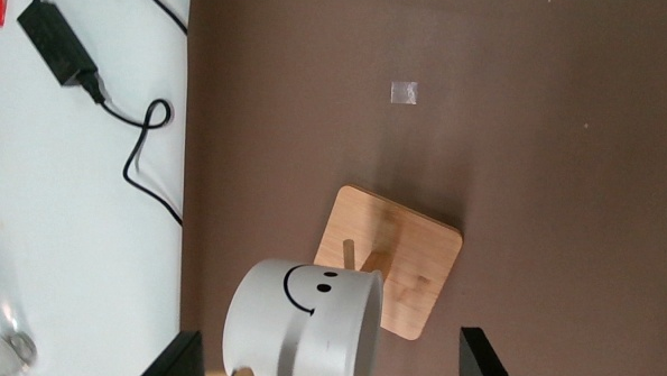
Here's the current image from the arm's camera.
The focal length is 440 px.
<question>how far left or right do the fingers have to go to be in line with the white cup
No need to be exact. Don't use digits.</question>
<answer>Left two centimetres</answer>
<question>Determine the axial distance between the fingertips and the white cup. No need to be exact. Don't use digits.</question>
<answer>Eight centimetres</answer>
